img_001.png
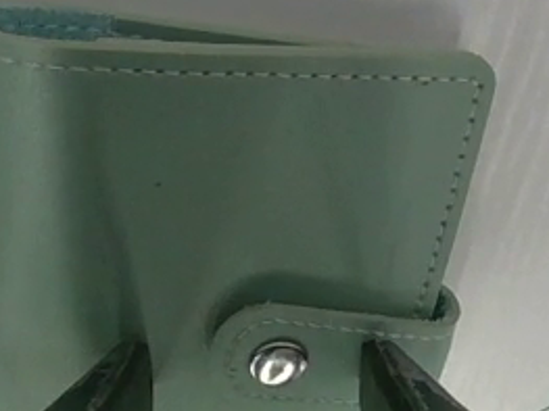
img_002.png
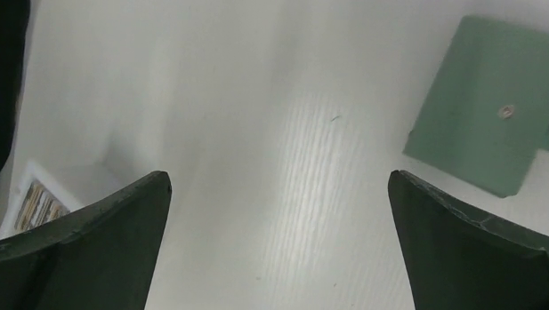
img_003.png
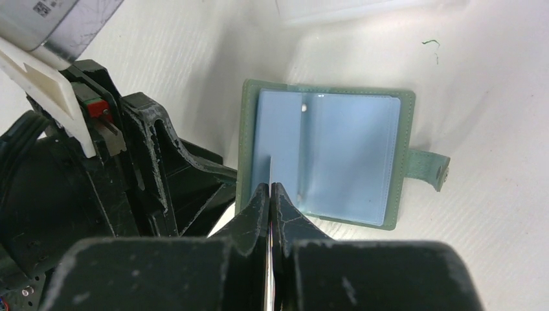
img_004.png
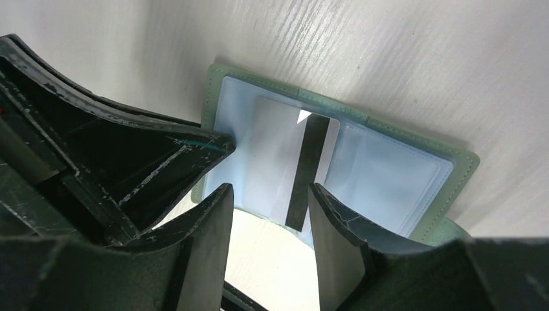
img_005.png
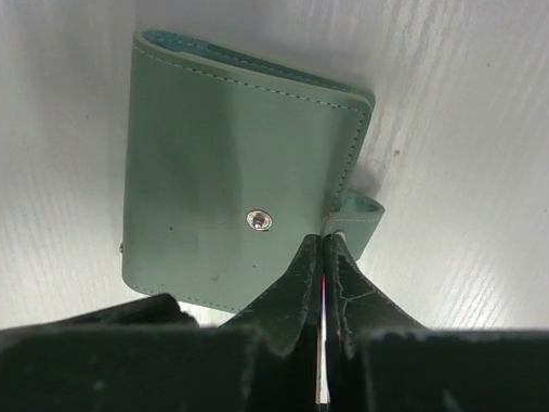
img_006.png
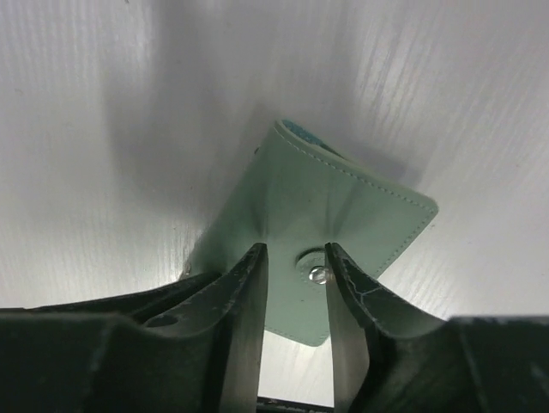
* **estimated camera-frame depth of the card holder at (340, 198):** 14 cm.
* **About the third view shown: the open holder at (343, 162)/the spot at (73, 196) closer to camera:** The spot at (73, 196).
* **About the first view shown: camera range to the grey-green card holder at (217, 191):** 14 cm.
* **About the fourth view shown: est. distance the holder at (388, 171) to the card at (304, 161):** 5 cm.
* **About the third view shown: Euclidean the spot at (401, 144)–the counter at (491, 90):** 7 cm.
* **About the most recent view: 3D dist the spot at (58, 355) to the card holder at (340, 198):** 12 cm.
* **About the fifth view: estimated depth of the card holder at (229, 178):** 16 cm.
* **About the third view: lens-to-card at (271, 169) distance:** 17 cm.
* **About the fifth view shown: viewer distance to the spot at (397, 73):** 15 cm.
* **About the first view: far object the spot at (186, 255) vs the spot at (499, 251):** The spot at (499, 251).
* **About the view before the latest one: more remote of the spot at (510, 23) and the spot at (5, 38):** The spot at (5, 38).
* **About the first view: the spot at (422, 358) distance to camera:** 16 cm.
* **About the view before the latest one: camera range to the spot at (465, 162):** 17 cm.
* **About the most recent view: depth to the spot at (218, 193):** 17 cm.
